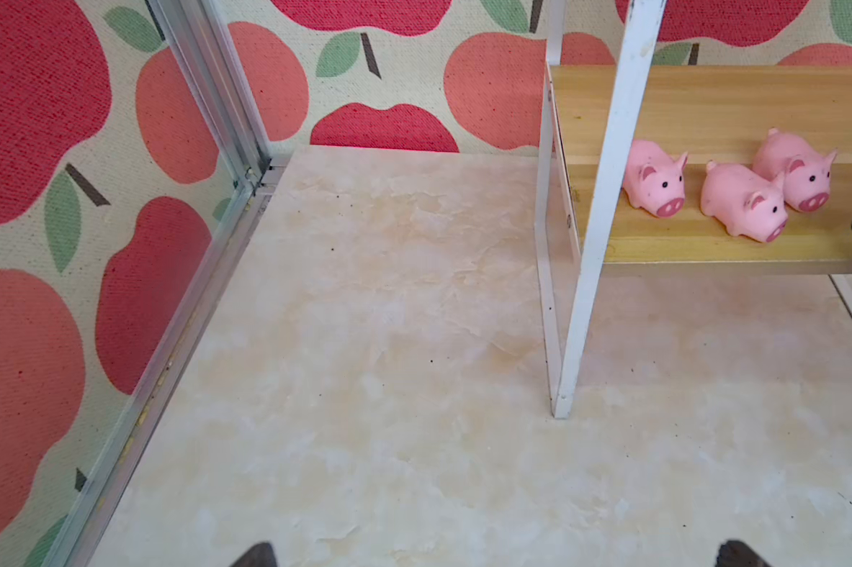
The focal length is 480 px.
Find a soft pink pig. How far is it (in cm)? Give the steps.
Location: (742, 198)
Edges: (739, 235), (750, 170)
Apparent span = sqrt((750 - 739)^2 + (235 - 170)^2) = 66 px
Real span: about 3.4 cm
Distance from the camera = focal length * real span / apparent span = 480 * 3.4 / 66 = 24.7 cm
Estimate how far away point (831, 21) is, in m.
0.479
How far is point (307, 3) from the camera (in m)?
0.476
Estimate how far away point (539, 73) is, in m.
0.522
